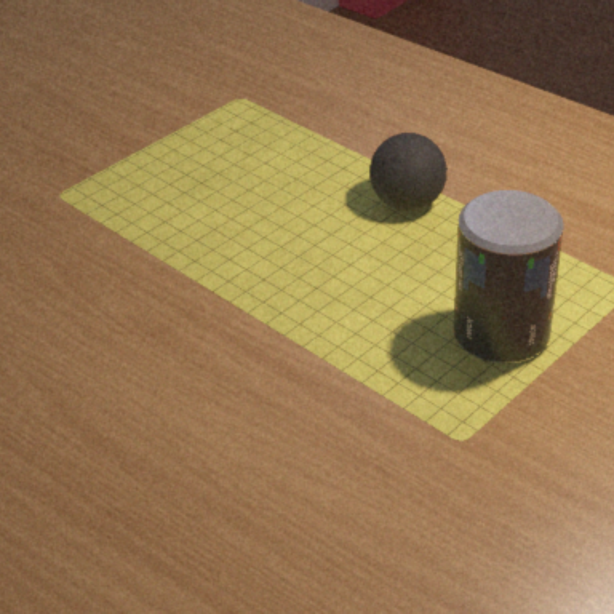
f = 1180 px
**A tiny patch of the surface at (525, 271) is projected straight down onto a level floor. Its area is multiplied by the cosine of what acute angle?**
approximately 90°

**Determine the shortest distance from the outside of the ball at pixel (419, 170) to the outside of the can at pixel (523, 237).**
approximately 11cm

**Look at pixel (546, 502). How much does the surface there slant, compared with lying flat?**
approximately 0°

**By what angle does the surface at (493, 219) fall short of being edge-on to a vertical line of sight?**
approximately 90°

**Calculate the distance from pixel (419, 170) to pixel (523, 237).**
approximately 19cm

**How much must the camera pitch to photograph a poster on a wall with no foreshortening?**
approximately 40°

